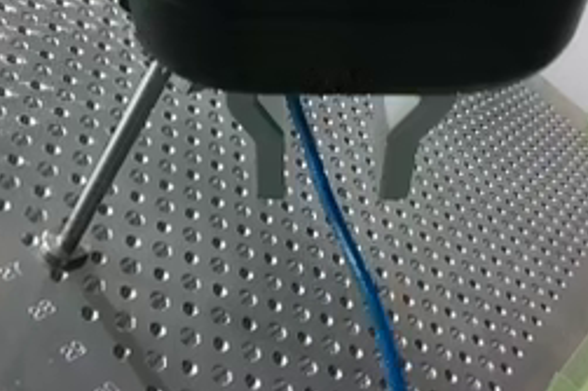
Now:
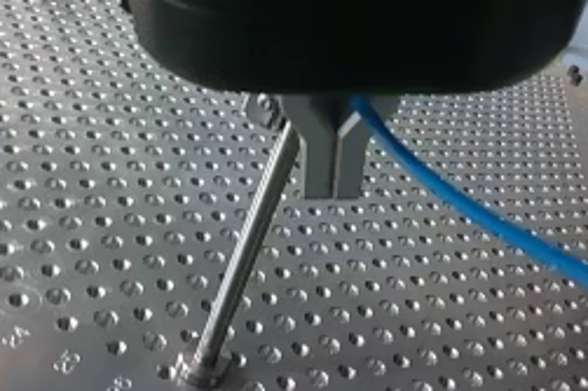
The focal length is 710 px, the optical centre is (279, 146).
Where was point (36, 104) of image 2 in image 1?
[71, 5]
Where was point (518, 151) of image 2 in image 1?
[523, 216]
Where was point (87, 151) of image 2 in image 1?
[88, 56]
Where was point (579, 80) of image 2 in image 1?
out of view
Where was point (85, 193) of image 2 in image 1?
[61, 86]
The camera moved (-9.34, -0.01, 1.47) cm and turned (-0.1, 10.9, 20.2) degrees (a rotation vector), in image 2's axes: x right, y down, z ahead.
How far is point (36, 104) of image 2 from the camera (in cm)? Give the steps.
Same point in image 1: (71, 5)
Lens distortion: small
With the camera's turn undone = (71, 5) rotated by (0.1, -10.9, -20.2) degrees = (-124, 104)
Disparity in x = -124 - 36 = -160 px
Pixels from centre = -124 - 279 = -403 px
Depth = (focal length × move right - pixels from centre × move ahead) / disparity = (710 × (-9.34) - (-403) × 1.47) / (-160) = (-6631.4 - (-592.41)) / (-160) = -6038.99 / (-160) = 37.7 cm
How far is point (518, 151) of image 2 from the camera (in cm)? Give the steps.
Same point in image 1: (523, 216)
Lens distortion: small
With the camera's turn undone = (523, 216) rotated by (0.1, -10.9, -20.2) degrees = (391, 150)
Disparity in x = 391 - 518 = -127 px
Pixels from centre = 391 - 279 = 112 px
Depth = (focal length × move right - pixels from centre × move ahead) / disparity = (710 × (-9.34) - 112 × 1.47) / (-127) = (-6631.4 - 164.64) / (-127) = -6796.04 / (-127) = 53.5 cm
